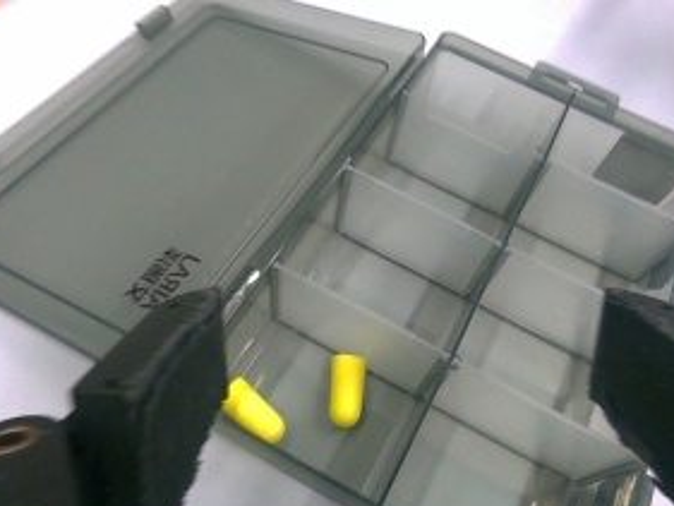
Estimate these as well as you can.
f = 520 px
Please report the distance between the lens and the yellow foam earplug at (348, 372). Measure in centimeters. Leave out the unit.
18.3
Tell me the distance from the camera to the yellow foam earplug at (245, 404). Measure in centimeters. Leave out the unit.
17.7
